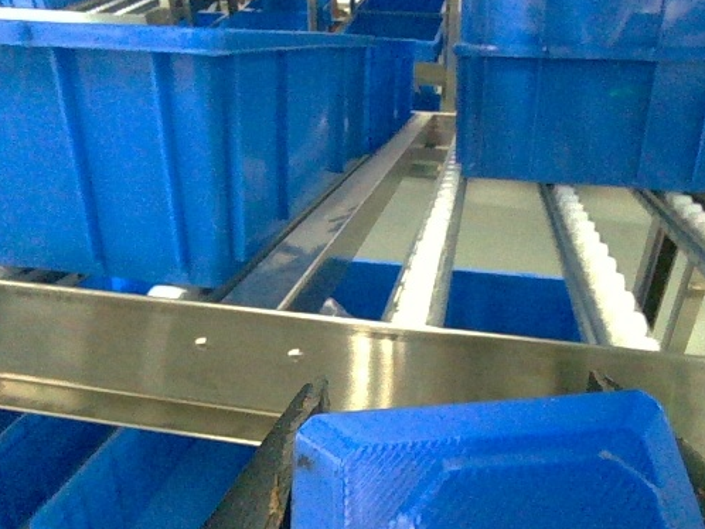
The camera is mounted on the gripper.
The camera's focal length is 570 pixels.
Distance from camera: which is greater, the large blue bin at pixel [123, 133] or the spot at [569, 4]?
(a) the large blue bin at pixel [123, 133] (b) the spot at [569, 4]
(b)

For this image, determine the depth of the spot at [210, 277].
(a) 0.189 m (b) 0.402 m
(b)

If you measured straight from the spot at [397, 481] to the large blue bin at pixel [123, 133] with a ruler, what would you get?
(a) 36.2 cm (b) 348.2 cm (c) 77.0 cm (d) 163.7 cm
(a)

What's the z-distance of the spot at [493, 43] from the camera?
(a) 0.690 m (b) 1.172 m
(a)

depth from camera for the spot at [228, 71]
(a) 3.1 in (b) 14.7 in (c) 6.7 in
(b)

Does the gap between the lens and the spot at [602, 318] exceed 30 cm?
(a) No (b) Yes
(b)

